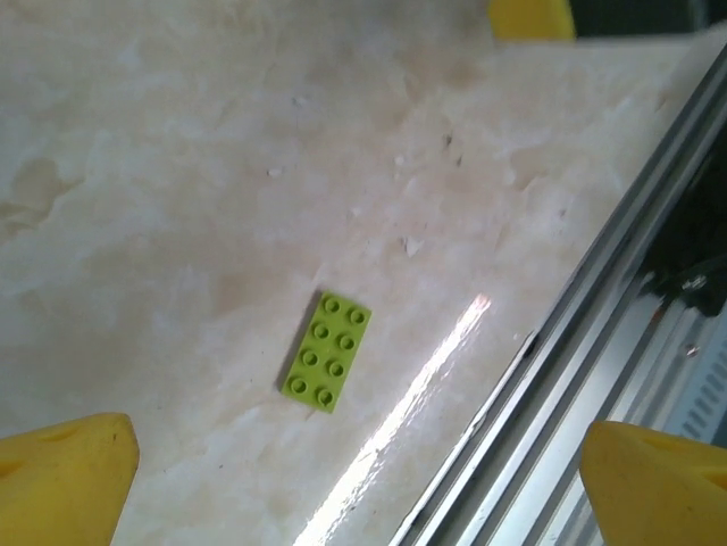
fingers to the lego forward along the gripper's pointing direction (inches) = 5.5
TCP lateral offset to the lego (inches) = 0.7 to the left
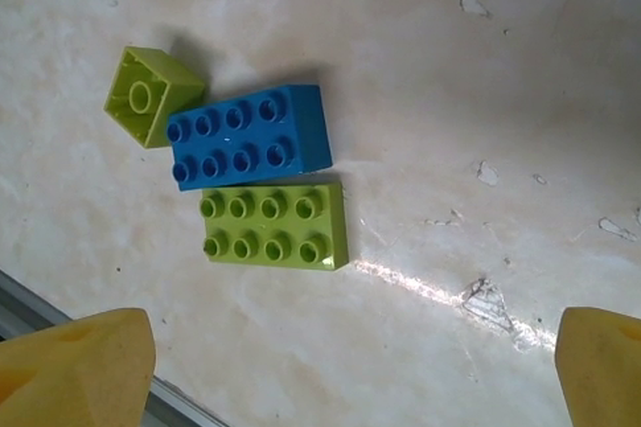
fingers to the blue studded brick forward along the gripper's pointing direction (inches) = 4.1
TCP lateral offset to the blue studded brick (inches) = 1.5 to the left
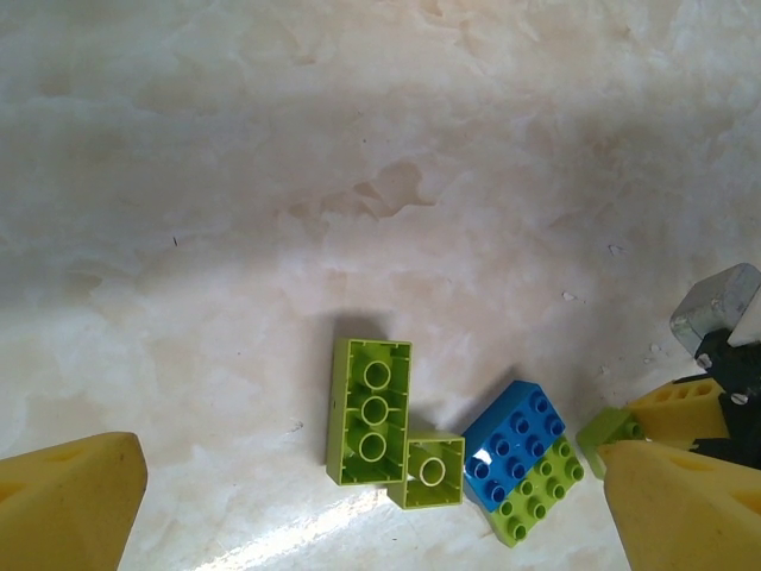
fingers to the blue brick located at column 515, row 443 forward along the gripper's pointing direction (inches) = 4.4
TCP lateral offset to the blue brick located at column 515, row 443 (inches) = 2.8 to the right
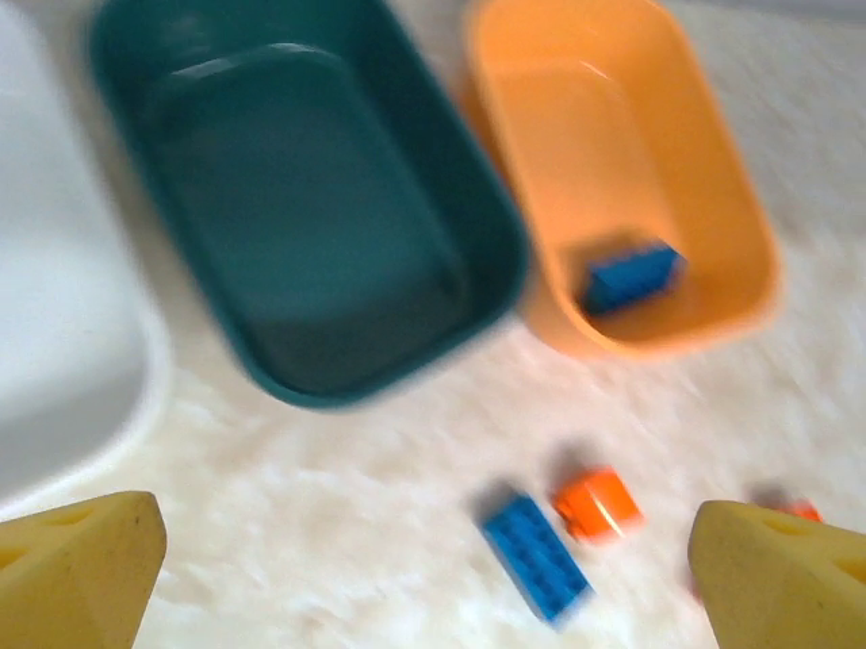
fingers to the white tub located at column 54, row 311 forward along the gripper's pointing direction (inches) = 7.0
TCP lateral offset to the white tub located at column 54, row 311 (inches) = 7.6 to the left
